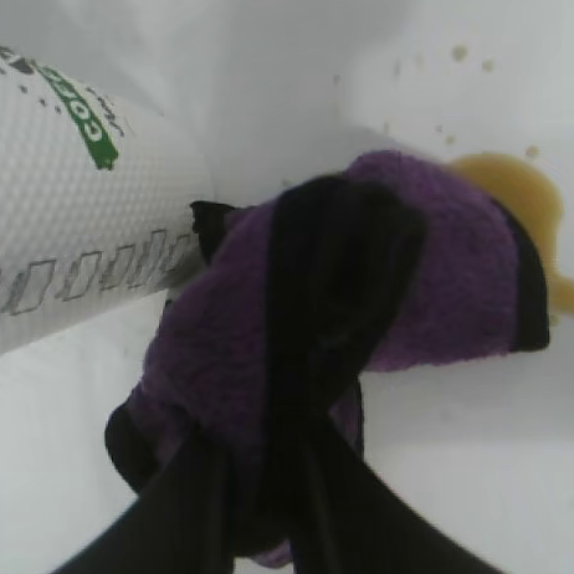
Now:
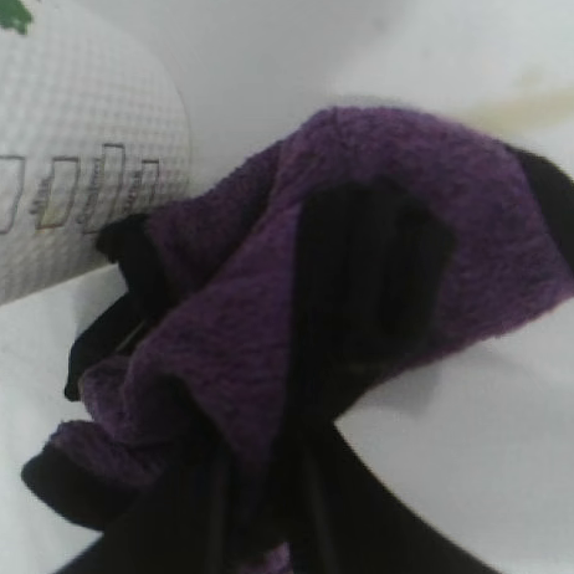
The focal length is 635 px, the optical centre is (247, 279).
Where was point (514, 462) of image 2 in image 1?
[428, 425]
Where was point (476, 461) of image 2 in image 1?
[401, 424]
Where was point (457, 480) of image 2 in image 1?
[388, 438]
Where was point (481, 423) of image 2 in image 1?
[405, 395]
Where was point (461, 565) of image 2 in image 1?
on the gripper
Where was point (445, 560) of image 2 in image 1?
on the gripper
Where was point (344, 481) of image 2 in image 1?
on the gripper
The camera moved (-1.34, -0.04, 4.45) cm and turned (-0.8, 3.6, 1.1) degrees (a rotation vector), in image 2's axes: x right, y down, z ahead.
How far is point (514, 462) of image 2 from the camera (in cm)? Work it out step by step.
In image 1: (428, 425)
Lens distortion: small
With the camera's turn undone = (428, 425) rotated by (0.8, -3.6, -1.1) degrees = (388, 410)
Shift in x = 388 - 514 = -126 px
Pixels from centre = 388 - 247 = 141 px
Depth = (focal length · move right - pixels from centre · move ahead) / shift = (635 · (-1.34) - 141 · 4.45) / (-126) = (-850.9 - 627.45) / (-126) = -1478.35 / (-126) = 11.7 cm
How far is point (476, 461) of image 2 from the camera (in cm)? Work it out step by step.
In image 1: (401, 424)
Lens distortion: small
With the camera's turn undone = (401, 424) rotated by (0.8, -3.6, -1.1) degrees = (362, 410)
Shift in x = 362 - 476 = -114 px
Pixels from centre = 362 - 247 = 115 px
Depth = (focal length · move right - pixels from centre · move ahead) / shift = (635 · (-1.34) - 115 · 4.45) / (-114) = (-850.9 - 511.75) / (-114) = -1362.65 / (-114) = 12.0 cm
